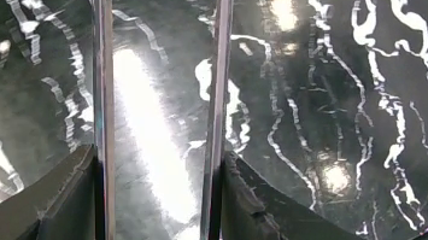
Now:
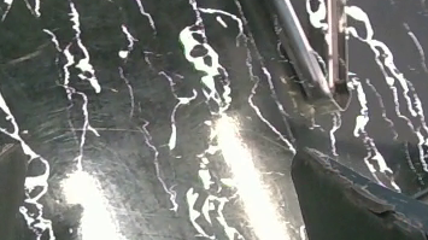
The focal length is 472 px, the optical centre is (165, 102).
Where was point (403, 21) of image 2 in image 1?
out of view
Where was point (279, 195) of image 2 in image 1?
hidden
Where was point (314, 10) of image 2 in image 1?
[360, 22]
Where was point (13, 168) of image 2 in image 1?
on the gripper
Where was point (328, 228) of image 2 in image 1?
on the gripper
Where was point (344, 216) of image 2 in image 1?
on the gripper
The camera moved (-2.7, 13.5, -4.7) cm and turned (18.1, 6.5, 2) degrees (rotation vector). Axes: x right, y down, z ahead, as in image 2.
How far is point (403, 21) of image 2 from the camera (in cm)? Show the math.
Match in image 1: out of view, so can't triangulate
Depth ≈ 46.2 cm
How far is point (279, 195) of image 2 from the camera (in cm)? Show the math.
Match in image 1: hidden, so can't triangulate
Depth ≈ 37.0 cm
